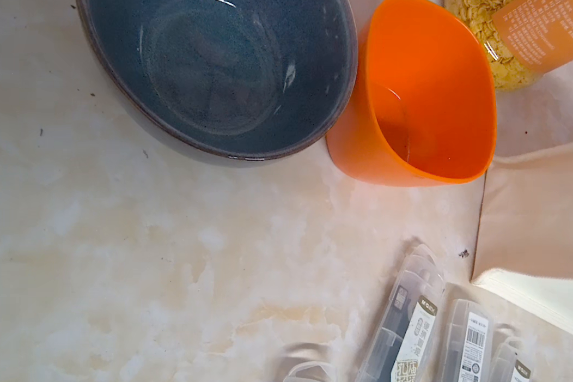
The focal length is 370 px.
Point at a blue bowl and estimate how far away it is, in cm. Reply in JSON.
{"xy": [215, 14], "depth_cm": 23.0}
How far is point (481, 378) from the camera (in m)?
0.298
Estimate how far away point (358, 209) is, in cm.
28.2
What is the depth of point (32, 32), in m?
0.194
